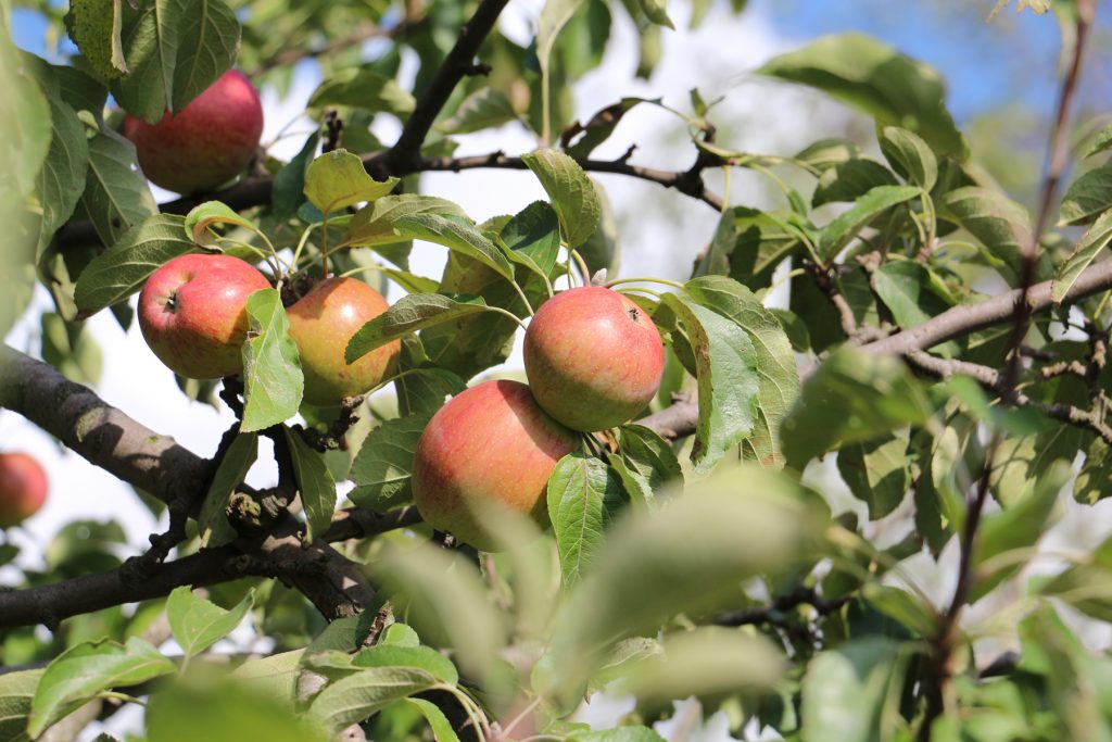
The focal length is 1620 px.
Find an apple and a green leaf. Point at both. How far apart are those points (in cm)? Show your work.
Apple: at (487, 458), depth ~ 65.2 cm
Green leaf: at (678, 565), depth ~ 45.1 cm
Offset across the image ~ 6.5 cm
Depth offset = 65.2 - 45.1 = 20.1 cm
Total distance = sqrt(offset across the image**2 + depth offset**2) = sqrt(6.5**2 + 20.1**2) = 21.1 cm
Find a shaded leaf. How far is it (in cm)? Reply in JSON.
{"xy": [269, 364], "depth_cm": 65.9}
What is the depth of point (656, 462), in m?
0.685
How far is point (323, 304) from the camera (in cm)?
71.6
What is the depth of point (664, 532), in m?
0.451
